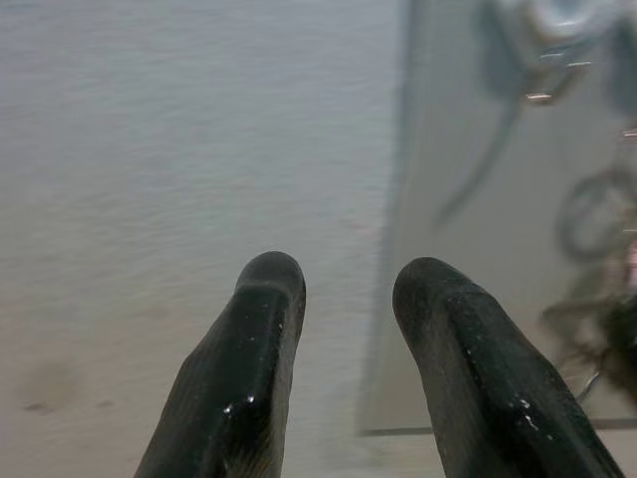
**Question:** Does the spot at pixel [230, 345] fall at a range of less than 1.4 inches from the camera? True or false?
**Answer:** false

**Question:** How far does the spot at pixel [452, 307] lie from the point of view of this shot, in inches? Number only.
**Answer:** 3

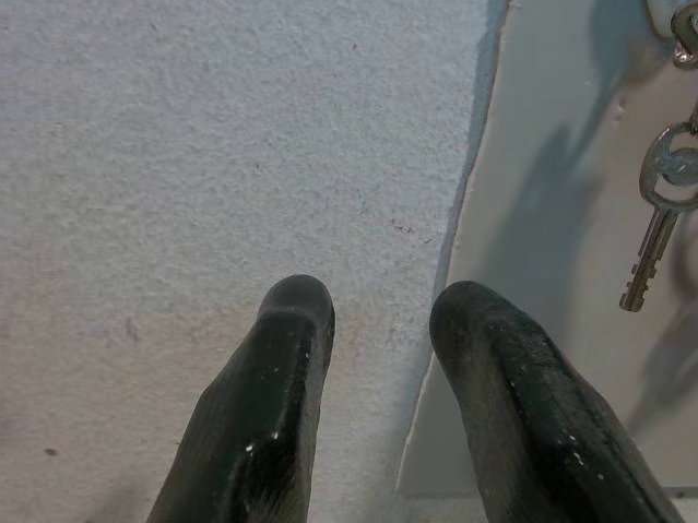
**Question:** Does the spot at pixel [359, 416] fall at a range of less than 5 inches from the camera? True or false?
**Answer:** false

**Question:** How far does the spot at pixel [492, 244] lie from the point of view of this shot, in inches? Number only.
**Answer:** 6

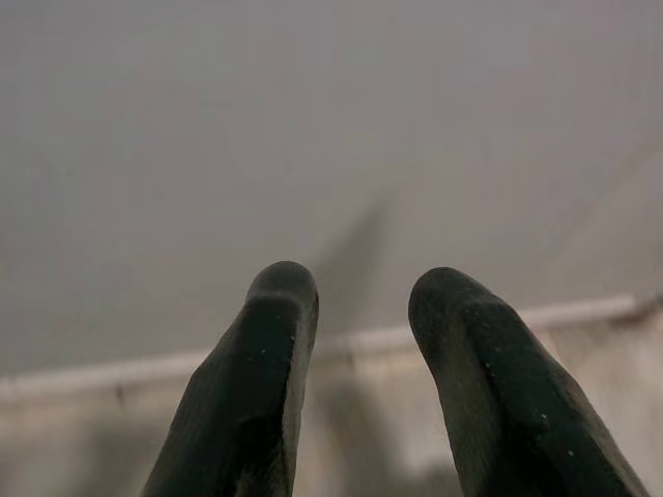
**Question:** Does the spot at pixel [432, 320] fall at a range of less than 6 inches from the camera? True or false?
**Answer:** true

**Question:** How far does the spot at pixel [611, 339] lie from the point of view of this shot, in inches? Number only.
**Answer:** 33

